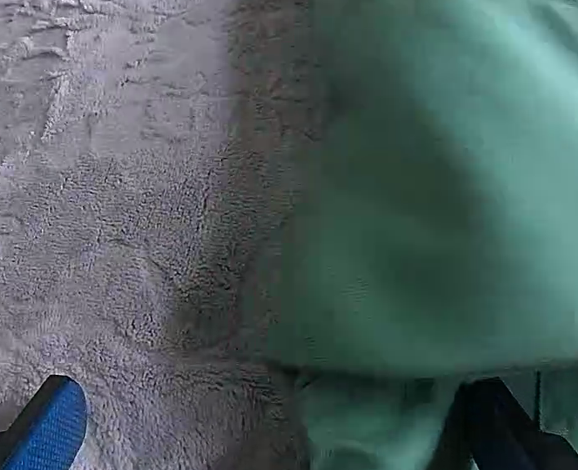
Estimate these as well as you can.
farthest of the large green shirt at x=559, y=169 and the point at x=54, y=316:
point at x=54, y=316
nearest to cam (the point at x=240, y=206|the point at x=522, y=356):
point at x=522, y=356
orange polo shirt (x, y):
Orange polo shirt not found.
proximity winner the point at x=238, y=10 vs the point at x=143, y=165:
point at x=143, y=165
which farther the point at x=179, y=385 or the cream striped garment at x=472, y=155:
Not in the image.
